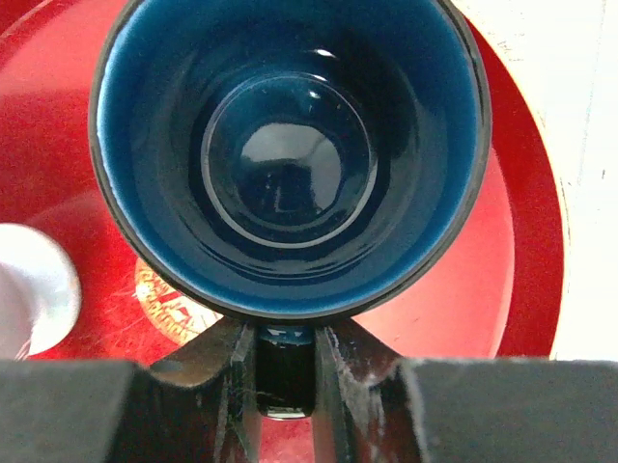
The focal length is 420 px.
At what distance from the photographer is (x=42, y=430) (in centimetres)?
2.9

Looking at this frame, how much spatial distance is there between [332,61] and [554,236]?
0.386 feet

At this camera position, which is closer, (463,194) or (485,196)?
(463,194)

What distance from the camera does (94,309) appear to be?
199 millimetres

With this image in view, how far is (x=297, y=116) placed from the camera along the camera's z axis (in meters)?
0.145

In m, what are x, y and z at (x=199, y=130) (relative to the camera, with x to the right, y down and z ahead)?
(-0.036, -0.033, 0.136)

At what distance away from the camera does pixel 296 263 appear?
138mm

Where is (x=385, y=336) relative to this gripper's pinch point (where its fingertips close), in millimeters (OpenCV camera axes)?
(45, 30, 52)

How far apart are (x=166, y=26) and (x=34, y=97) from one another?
4.78 inches

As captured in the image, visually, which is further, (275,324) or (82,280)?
(82,280)

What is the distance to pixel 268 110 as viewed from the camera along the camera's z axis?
5.65 inches

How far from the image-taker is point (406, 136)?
12.6cm

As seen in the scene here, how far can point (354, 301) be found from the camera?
0.099 m

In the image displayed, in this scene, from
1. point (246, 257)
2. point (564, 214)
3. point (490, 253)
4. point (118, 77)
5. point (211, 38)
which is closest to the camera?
point (118, 77)

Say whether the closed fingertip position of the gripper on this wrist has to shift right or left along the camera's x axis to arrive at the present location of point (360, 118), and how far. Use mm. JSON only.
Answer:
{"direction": "right", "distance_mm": 25}

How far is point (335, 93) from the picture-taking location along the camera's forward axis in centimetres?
14.1

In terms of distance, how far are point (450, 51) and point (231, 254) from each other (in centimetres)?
8.6

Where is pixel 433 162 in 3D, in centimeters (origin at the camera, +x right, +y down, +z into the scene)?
(3.3, -1.9, 11.5)

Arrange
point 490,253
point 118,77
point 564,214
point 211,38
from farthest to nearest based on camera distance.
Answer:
point 490,253, point 564,214, point 211,38, point 118,77

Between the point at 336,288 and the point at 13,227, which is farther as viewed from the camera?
the point at 13,227

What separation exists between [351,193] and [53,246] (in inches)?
5.57

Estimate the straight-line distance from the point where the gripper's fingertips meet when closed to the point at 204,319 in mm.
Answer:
67

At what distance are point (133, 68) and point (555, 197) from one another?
0.160 meters

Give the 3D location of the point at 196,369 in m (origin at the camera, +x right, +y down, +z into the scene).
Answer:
(-0.019, 0.024, 0.070)

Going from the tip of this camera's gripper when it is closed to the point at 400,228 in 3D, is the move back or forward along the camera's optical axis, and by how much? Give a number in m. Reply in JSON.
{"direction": "back", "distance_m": 0.030}

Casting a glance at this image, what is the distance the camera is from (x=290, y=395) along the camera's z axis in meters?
0.112

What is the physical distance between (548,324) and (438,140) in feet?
0.375
